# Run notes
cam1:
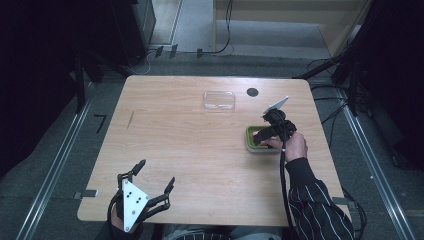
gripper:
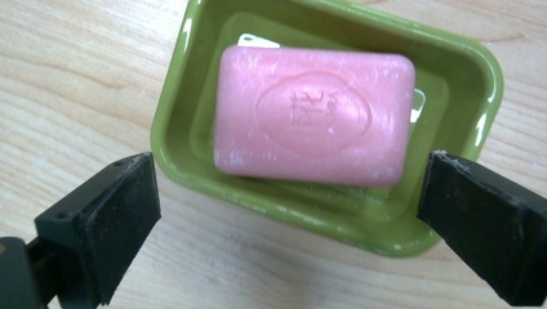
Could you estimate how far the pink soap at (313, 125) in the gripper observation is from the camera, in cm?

10.0

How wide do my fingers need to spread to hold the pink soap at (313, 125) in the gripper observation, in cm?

4.8

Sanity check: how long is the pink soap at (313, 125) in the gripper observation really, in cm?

7.1

